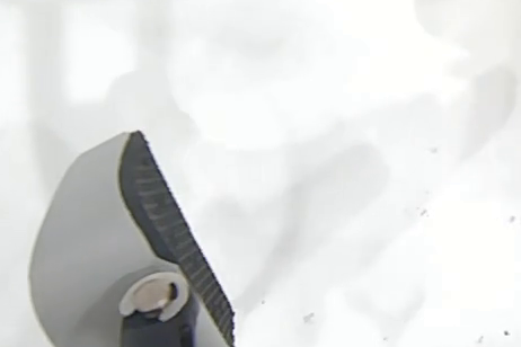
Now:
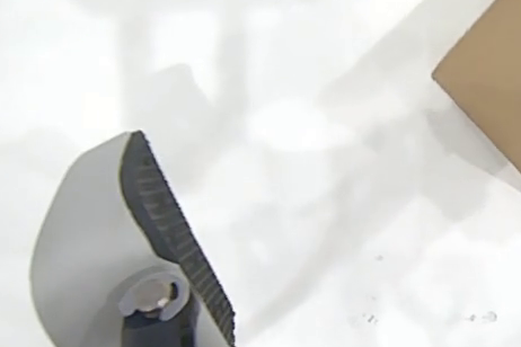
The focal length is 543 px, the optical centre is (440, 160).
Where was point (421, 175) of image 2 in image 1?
[484, 83]
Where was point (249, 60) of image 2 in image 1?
out of view
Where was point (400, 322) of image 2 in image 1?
[459, 229]
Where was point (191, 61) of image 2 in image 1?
out of view
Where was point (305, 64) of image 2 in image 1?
out of view
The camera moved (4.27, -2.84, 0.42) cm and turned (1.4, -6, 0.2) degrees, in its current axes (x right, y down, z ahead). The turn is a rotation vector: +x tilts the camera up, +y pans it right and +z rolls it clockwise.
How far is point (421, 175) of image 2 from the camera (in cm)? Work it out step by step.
Same point in image 1: (484, 83)
Lens distortion: small
Corrected for the turn = (484, 83) rotated by (-1.4, 6, -0.2) degrees = (541, 95)
Parallax in x = 541 − 421 = 120 px
Pixels from centre = 541 − 440 = 101 px
Depth = (focal length × move right − pixels from centre × move ahead) ÷ parallax = (543 × 4.27 − 101 × 0.42) ÷ 120 = (2318.61 − 42.42) ÷ 120 = 2276.19 ÷ 120 = 19.0 cm
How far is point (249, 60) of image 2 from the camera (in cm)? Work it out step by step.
Same point in image 1: out of view, so can't triangulate
Estimated depth ≈ 15.8 cm
